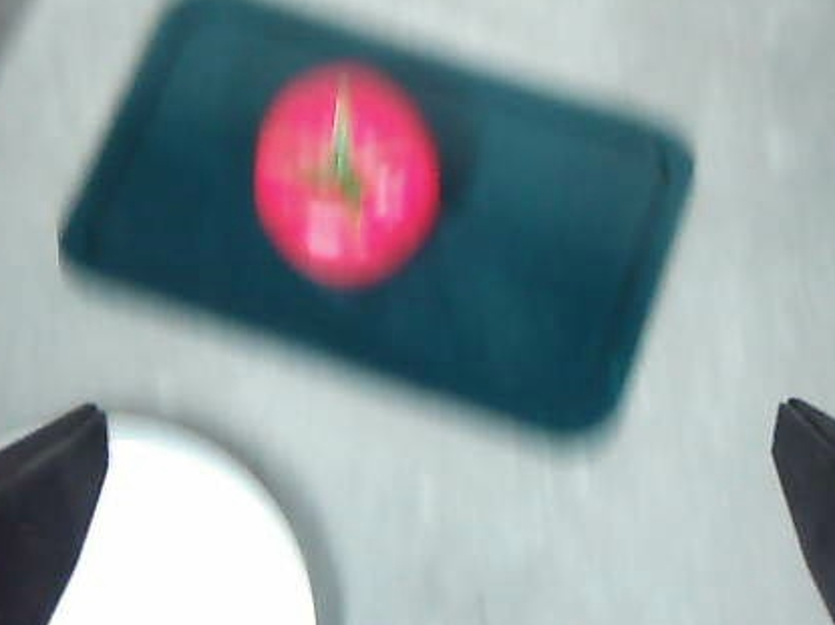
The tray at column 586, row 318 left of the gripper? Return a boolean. false
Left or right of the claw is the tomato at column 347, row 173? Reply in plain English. Looks like left.
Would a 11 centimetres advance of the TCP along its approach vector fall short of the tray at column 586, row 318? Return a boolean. true
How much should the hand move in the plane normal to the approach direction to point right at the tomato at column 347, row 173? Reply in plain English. Move 3.7 centimetres left and 4.1 centimetres down.
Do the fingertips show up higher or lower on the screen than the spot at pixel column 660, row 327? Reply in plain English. The fingertips are lower in the image.
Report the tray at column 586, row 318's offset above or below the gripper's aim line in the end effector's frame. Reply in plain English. You'd move 12.1 centimetres down.
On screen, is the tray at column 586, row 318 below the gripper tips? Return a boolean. False.
